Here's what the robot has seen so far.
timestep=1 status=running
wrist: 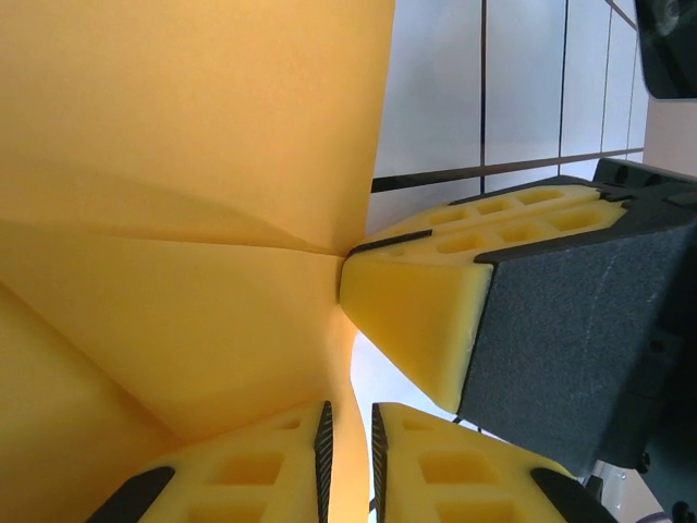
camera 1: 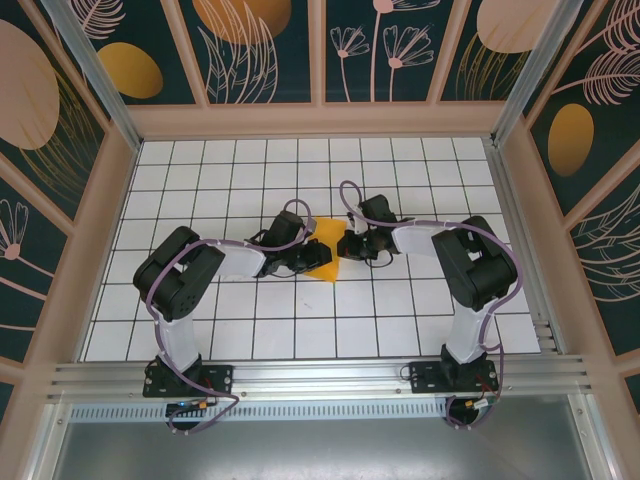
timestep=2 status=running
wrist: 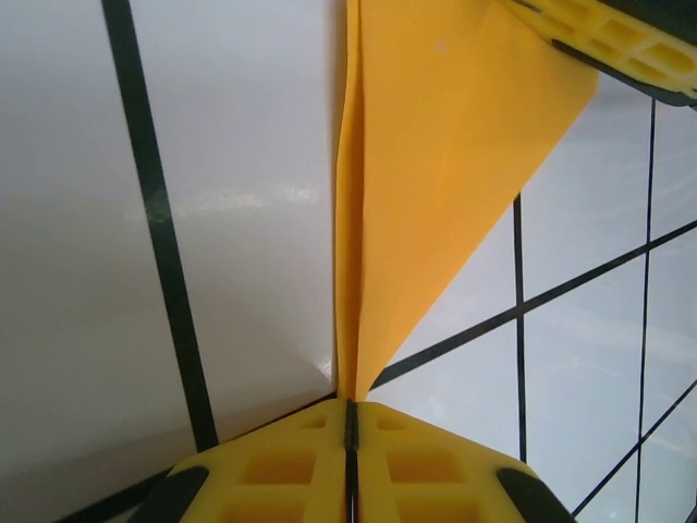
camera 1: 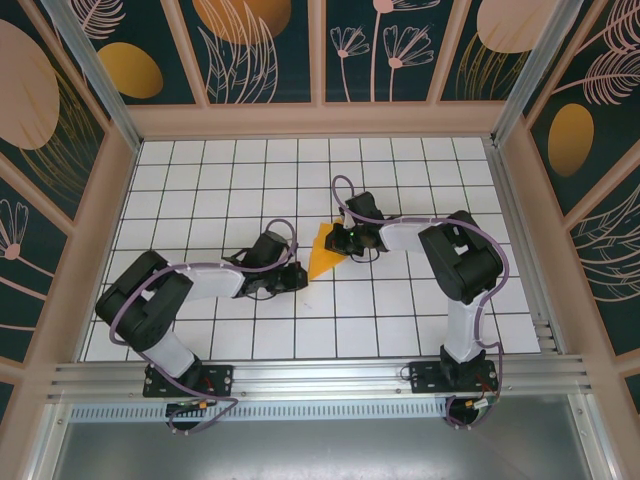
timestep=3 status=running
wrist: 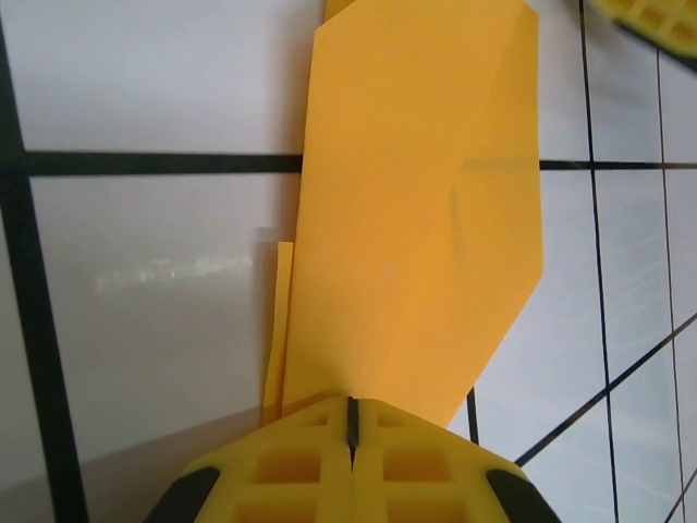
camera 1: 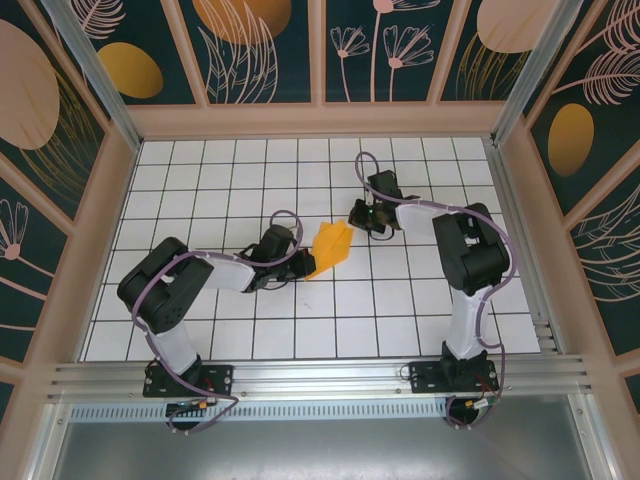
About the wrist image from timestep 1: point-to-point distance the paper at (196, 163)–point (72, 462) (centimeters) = 5
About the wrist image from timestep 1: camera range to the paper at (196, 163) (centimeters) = 8
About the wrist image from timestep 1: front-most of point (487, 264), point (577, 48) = point (487, 264)
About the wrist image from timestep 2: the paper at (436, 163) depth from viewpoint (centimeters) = 10
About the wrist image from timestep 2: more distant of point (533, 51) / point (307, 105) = point (533, 51)
